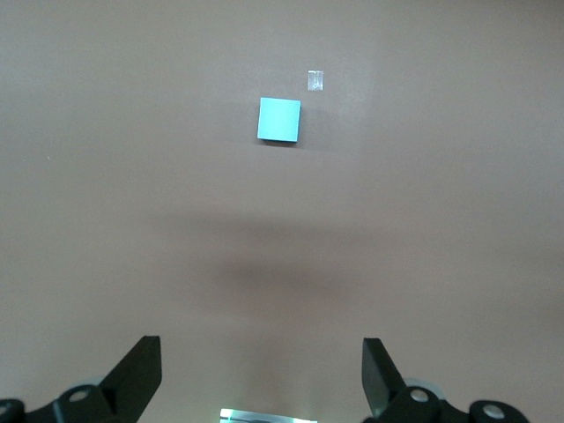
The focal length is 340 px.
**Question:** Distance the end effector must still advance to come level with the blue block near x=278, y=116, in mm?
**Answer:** 368

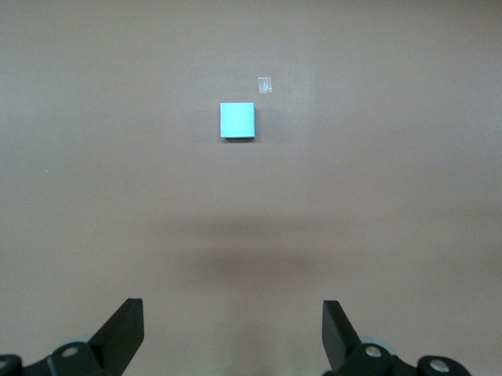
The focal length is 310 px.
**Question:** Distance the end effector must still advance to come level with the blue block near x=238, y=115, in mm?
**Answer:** 397

